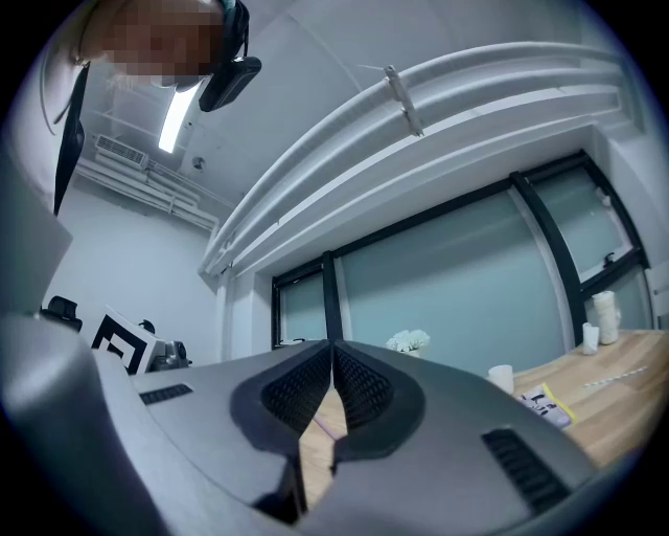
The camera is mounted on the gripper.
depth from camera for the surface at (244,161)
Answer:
Looks like 185.9 centimeters.
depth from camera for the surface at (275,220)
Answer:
Looks like 126.3 centimeters.
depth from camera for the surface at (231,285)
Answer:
Looks like 204.3 centimeters.
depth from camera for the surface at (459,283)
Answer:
Looks like 84.0 centimeters.
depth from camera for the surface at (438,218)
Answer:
Looks like 101.8 centimeters.
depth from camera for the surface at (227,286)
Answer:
Looks like 196.9 centimeters.
